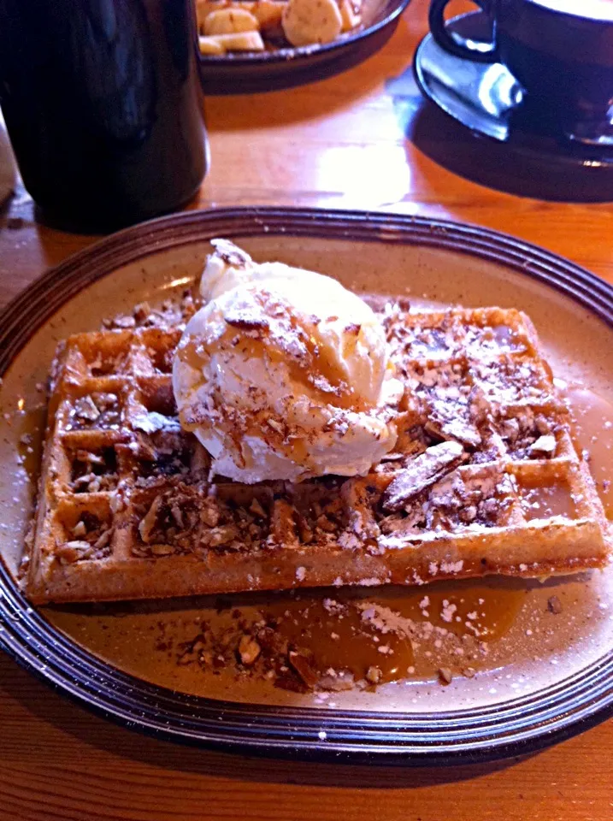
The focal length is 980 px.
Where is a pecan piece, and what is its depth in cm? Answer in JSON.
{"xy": [421, 474], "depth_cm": 30.0}
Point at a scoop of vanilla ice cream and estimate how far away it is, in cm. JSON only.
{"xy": [284, 374], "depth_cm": 28.3}
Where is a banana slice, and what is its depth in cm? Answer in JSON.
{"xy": [231, 43], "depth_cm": 47.4}
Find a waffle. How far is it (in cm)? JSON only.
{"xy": [324, 527], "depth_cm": 29.8}
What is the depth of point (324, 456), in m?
0.29
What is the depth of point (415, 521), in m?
0.30
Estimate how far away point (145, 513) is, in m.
0.30
